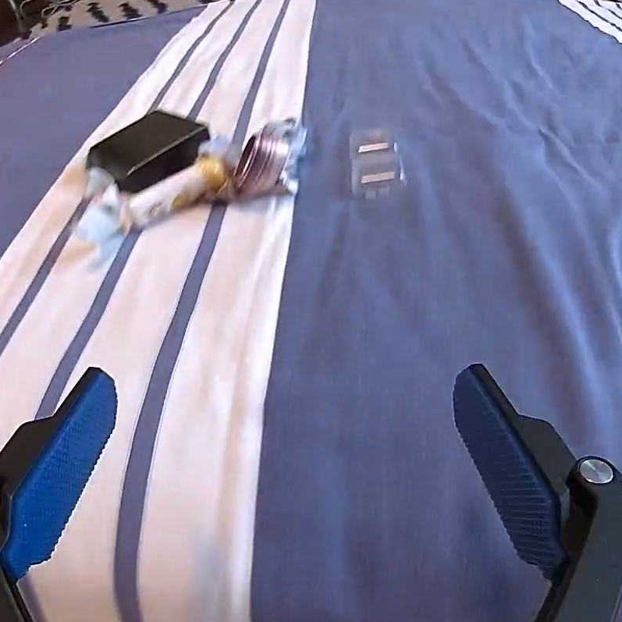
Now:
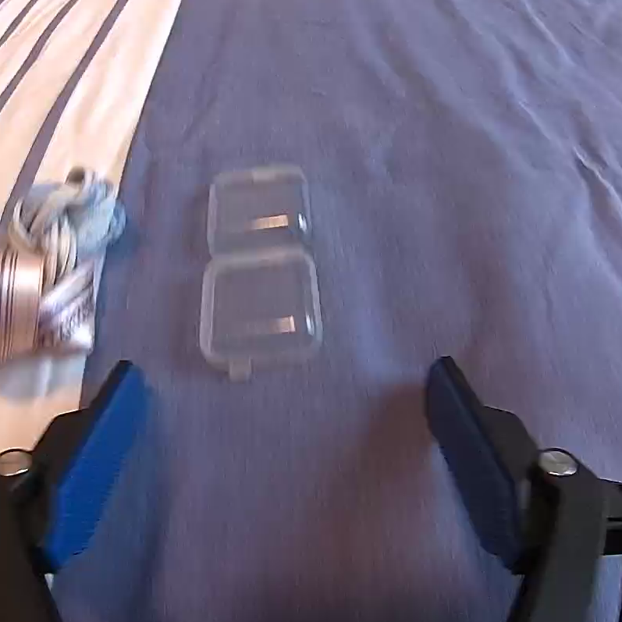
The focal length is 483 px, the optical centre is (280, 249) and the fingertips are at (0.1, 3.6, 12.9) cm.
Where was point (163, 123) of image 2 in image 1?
[317, 113]
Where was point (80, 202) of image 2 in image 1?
[294, 130]
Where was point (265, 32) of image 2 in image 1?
[366, 73]
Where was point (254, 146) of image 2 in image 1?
[367, 124]
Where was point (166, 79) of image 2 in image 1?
[312, 94]
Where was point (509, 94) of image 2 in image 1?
[505, 103]
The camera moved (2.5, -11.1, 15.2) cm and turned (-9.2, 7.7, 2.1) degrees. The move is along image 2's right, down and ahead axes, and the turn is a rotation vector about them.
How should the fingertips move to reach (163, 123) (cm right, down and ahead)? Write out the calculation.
In image 1: (317, 113)
Lens distortion: small
Corrected for the turn = (317, 113) rotated by (9.2, -7.7, -2.1) degrees = (245, 24)
Shift in y = 24 − 123 = -99 px
Pixels from centre = 24 − 249 = -225 px
Depth = (focal length × move down − pixels from centre × move ahead) / shift = (483 × (-11.1) − (-225) × 15.2) / (-99) = (-5361.3 − (-3420)) / (-99) = -1941.3 / (-99) = 19.6 cm
Right of the camera ≈ -5.0 cm
Down from the camera ≈ -5.3 cm
From the fingertips = (right, down, depth) − fingertips = (-5.0, -5.3, 19.6) − (0.1, 3.6, 12.9) = (-5.1, -8.9, 6.7) cm
Between the fingers? no
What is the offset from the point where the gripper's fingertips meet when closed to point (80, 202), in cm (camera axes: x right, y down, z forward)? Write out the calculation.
In image 1: (294, 130)
Lens distortion: large, but it mostly cancels out here
Corrected for the turn = (294, 130) rotated by (9.2, -7.7, -2.1) degrees = (222, 43)
Shift in y = 43 − 202 = -159 px
Pixels from centre = 43 − 249 = -206 px
Depth = (focal length × move down − pixels from centre × move ahead) / shift = (483 × (-11.1) − (-206) × 15.2) / (-159) = (-5361.3 − (-3131.2)) / (-159) = -2230.1 / (-159) = 14.0 cm
Right of the camera ≈ -6.2 cm
Down from the camera ≈ -1.5 cm
From the fingertips = (right, down, depth) − fingertips = (-6.2, -1.5, 14.0) − (0.1, 3.6, 12.9) = (-6.3, -5.1, 1.1) cm
Between the fingers? no
